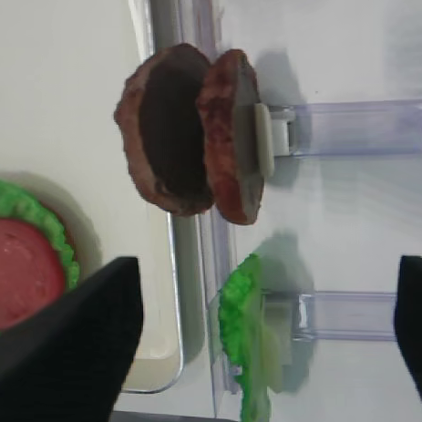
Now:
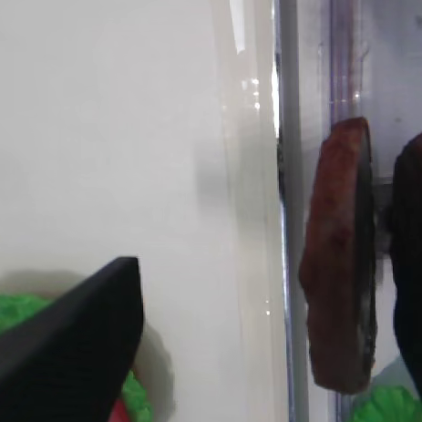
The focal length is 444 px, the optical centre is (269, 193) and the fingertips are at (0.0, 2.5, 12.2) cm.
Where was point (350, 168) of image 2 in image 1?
[154, 60]
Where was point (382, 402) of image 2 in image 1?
[245, 267]
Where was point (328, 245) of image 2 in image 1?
[128, 97]
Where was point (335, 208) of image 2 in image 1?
[136, 78]
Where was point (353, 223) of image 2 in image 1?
[144, 86]
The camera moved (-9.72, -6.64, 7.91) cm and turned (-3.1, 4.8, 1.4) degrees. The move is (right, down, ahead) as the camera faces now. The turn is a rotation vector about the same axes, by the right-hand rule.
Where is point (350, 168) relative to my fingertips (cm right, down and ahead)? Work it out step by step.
In image 1: (154, 60)
Lens distortion: small
Without the rotation = (154, 60) rotated by (3.1, -4.8, -1.4) degrees = (107, 33)
Parallax in x = 107 - 350 = -243 px
Pixels from centre = 107 - 269 = -162 px
Depth = (focal length × move right - pixels from centre × move ahead) / parallax = (444 × (-9.72) - (-162) × 7.91) / (-243) = (-4315.68 - (-1281.42)) / (-243) = -3034.26 / (-243) = 12.5 cm
Right of the camera = (x - centre x) × depth / focal length = (350 - 269) × 12.5 / 444 = 2.3 cm
Down from the camera = (y - centre y) × depth / focal length = (168 - 193) × 12.5 / 444 = -0.7 cm
Offset = (right, down, depth) - fingertips = (2.3, -0.7, 12.5) - (0.0, 2.5, 12.2) = (2.3, -3.2, 0.3) cm
Between the fingers? no
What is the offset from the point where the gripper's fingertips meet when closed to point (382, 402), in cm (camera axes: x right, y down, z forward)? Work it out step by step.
In image 1: (245, 267)
Lens distortion: small
Without the rotation = (245, 267) rotated by (3.1, -4.8, -1.4) degrees = (209, 244)
Parallax in x = 209 - 382 = -173 px
Pixels from centre = 209 - 269 = -60 px
Depth = (focal length × move right - pixels from centre × move ahead) / parallax = (444 × (-9.72) - (-60) × 7.91) / (-173) = (-4315.68 - (-474.6)) / (-173) = -3841.08 / (-173) = 22.2 cm
Right of the camera ≈ 5.6 cm
Down from the camera ≈ 10.3 cm
Offset = (right, down, depth) - fingertips = (5.6, 10.3, 22.2) - (0.0, 2.5, 12.2) = (5.6, 7.8, 10.0) cm
Between the fingers? no
